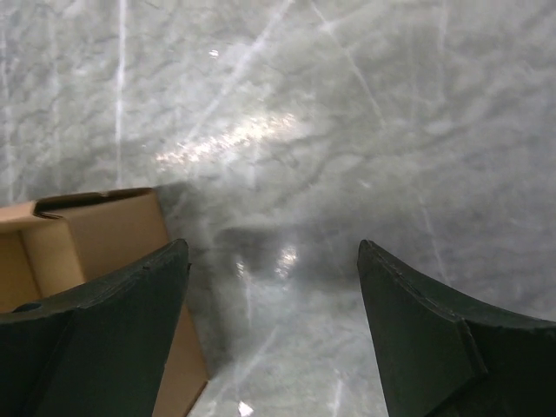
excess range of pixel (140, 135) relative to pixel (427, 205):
3 centimeters.
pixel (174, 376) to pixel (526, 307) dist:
16 centimeters.
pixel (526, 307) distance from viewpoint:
14 centimeters.
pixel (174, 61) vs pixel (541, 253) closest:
Pixel (541, 253).
